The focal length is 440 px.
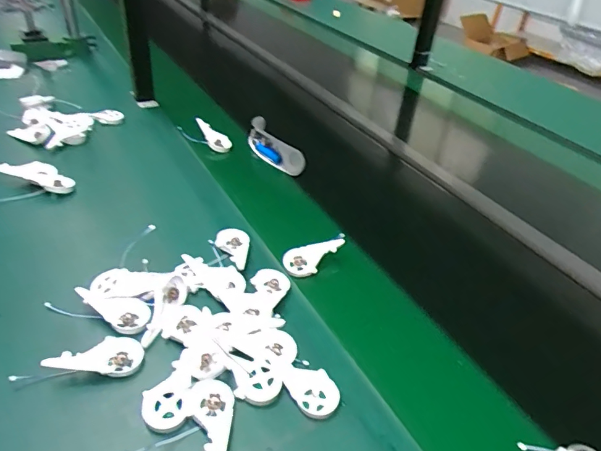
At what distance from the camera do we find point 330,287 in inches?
24.90

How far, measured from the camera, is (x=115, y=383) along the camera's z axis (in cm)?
48.8

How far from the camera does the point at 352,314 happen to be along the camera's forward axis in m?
0.61

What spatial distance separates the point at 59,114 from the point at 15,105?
0.12 meters

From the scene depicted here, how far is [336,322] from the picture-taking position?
60.8 centimetres

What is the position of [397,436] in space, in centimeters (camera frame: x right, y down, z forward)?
(9.9, 21.6, 45.1)

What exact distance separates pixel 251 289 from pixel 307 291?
93 mm

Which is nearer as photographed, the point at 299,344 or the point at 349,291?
the point at 299,344

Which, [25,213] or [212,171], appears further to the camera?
[212,171]

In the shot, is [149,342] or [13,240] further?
[13,240]

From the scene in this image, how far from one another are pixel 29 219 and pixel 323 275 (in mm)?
511

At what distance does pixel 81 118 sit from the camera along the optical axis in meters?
0.98

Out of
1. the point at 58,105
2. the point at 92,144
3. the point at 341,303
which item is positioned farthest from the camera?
the point at 58,105

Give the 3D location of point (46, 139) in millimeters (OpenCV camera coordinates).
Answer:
(-526, -178, 912)

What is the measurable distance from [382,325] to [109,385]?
1.121 ft

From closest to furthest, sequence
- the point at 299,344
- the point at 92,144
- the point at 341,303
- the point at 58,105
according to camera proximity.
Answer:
the point at 299,344 < the point at 341,303 < the point at 92,144 < the point at 58,105

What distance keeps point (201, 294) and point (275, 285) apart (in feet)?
0.32

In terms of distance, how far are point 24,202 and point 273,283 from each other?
471mm

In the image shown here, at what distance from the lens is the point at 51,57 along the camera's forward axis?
54.54 inches

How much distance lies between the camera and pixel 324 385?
0.48 meters

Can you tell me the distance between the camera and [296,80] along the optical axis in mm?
2092

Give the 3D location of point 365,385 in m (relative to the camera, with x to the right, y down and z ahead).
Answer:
(0.073, 0.178, 0.491)

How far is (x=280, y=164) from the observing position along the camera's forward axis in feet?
2.94
